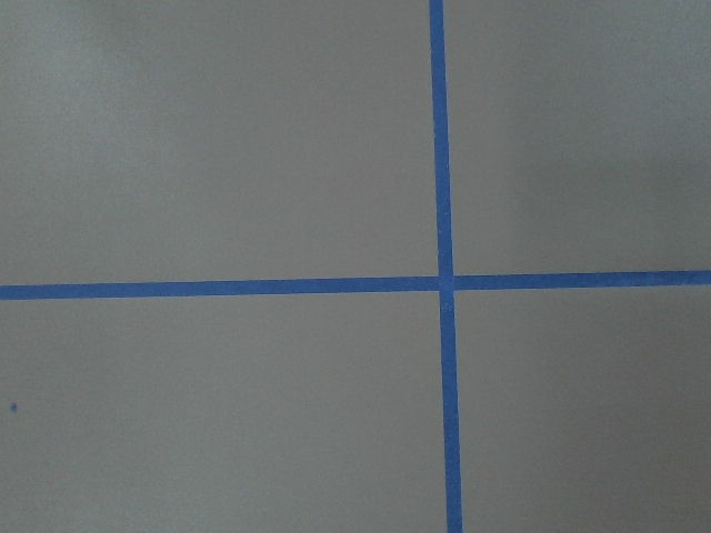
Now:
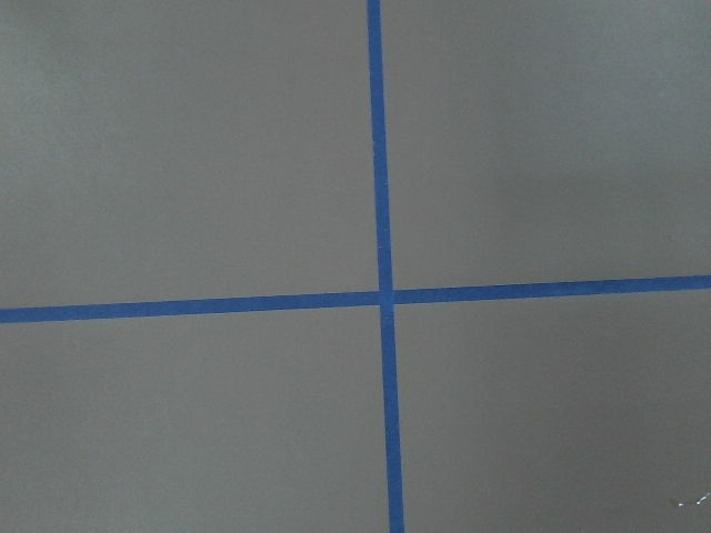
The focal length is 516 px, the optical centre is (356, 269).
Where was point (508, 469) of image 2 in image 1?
[569, 461]
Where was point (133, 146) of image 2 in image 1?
[193, 125]
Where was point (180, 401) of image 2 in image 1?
[237, 382]
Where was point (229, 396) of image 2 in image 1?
[285, 379]
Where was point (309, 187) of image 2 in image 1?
[369, 169]
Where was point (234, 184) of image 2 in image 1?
[294, 165]
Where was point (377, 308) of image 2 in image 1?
[437, 293]
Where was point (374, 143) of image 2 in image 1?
[436, 125]
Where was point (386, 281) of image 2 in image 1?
[446, 266]
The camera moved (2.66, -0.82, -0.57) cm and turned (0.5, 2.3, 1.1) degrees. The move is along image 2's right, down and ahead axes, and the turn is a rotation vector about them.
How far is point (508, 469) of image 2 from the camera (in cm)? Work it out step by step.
Same point in image 1: (569, 461)
Lens distortion: small
Without the rotation = (569, 461) rotated by (-0.5, -2.3, -1.1) degrees = (549, 459)
Disparity in x = 549 - 508 = 41 px
Pixels from centre = 549 - 356 = 193 px
Depth = (focal length * move right - pixels from centre * move ahead) / disparity = (516 * 2.66 - 193 * (-0.57)) / 41 = (1372.56 - (-110.01)) / 41 = 1482.57 / 41 = 36.2 cm
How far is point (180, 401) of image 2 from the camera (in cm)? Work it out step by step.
Same point in image 1: (237, 382)
Lens distortion: small
Without the rotation = (237, 382) rotated by (-0.5, -2.3, -1.1) degrees = (217, 390)
Disparity in x = 217 - 180 = 37 px
Pixels from centre = 217 - 356 = -139 px
Depth = (focal length * move right - pixels from centre * move ahead) / disparity = (516 * 2.66 - (-139) * (-0.57)) / 37 = (1372.56 - 79.23) / 37 = 1293.33 / 37 = 35.0 cm
